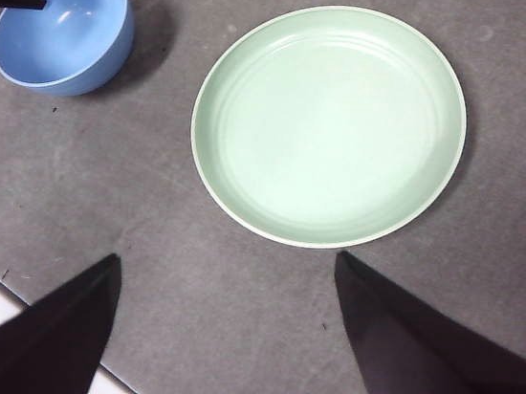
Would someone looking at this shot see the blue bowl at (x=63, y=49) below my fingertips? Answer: No.
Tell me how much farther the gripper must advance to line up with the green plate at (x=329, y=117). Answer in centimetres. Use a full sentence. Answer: Looking down the gripper's axis, the fingertips are behind the green plate at (x=329, y=117) by 23.6 cm.
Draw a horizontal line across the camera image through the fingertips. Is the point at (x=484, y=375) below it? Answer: Yes.
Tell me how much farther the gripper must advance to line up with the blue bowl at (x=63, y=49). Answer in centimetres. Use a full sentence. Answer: Looking down the gripper's axis, the fingertips are behind the blue bowl at (x=63, y=49) by 35.7 cm.
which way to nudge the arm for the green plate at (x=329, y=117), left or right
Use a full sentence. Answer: The green plate at (x=329, y=117) is positioned to the gripper's right.
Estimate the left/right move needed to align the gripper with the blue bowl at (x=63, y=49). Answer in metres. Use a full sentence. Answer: The left/right gap between the gripper fingers and the blue bowl at (x=63, y=49) measures 0.170 m to the left.
